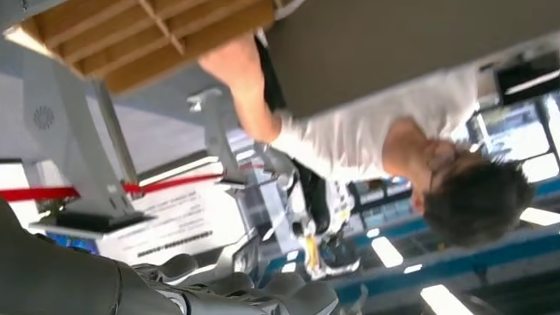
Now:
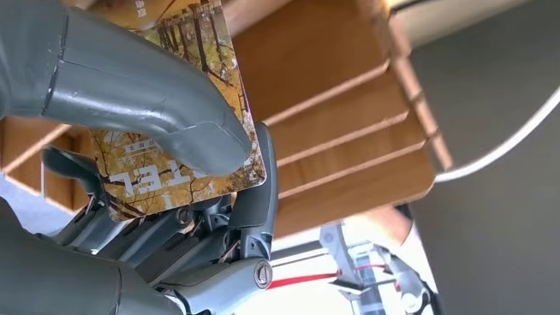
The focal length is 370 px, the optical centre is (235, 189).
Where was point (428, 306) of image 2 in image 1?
[298, 183]
